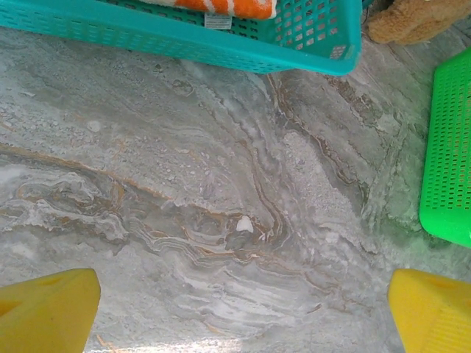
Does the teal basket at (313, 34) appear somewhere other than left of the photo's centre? yes
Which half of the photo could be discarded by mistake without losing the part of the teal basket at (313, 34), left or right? left
